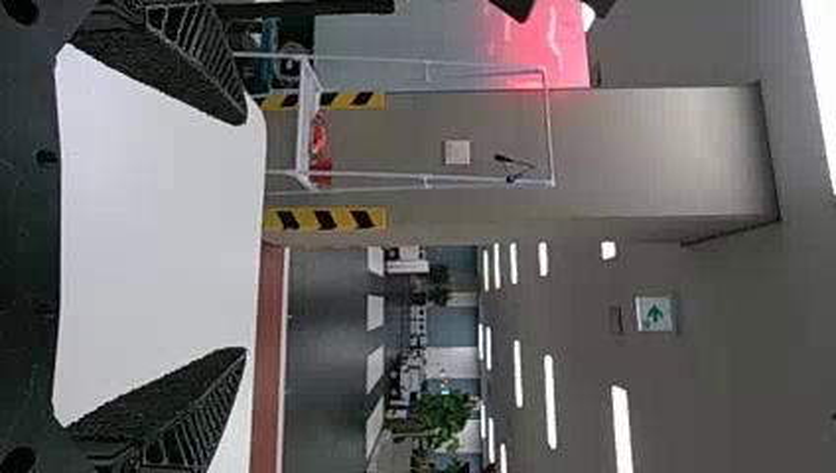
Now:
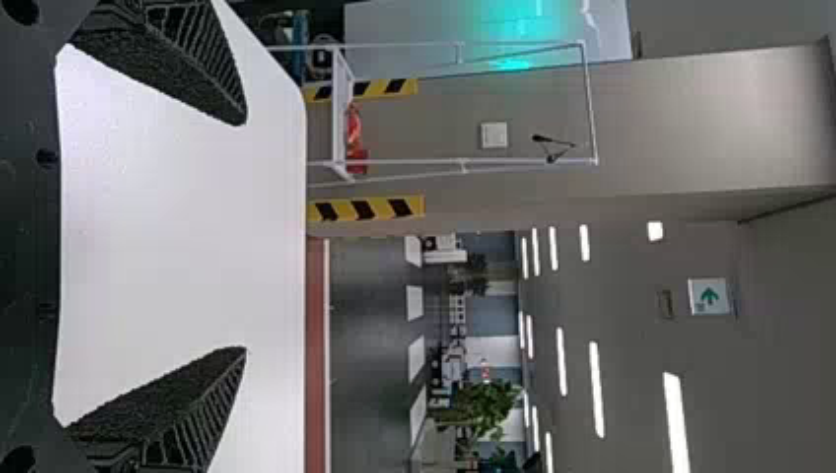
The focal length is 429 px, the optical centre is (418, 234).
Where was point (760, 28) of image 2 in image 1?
[704, 67]
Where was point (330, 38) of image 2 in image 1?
[299, 46]
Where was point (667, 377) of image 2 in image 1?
[615, 390]
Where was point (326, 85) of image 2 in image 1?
[293, 93]
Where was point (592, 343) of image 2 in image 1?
[547, 357]
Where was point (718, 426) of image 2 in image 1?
[660, 438]
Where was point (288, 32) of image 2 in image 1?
[257, 38]
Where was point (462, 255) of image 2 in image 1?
[424, 266]
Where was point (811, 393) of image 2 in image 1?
[739, 406]
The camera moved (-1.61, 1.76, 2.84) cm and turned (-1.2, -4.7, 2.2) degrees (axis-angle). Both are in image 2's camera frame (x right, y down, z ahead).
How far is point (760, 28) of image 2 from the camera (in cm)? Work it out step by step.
Same point in image 1: (704, 67)
Lens distortion: small
Corrected for the turn = (704, 67) rotated by (1.2, 4.7, -2.2) degrees = (753, 34)
Disparity in x = 753 - 760 = -7 px, too small to triangulate
Depth by eye: about 239.7 cm
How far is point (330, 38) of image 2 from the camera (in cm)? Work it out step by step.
Same point in image 1: (299, 46)
Lens distortion: small
Corrected for the turn = (299, 46) rotated by (1.2, 4.7, -2.2) degrees = (328, 43)
Disparity in y = 43 - 38 = 5 px, too small to triangulate
Depth by eye: about 230.3 cm
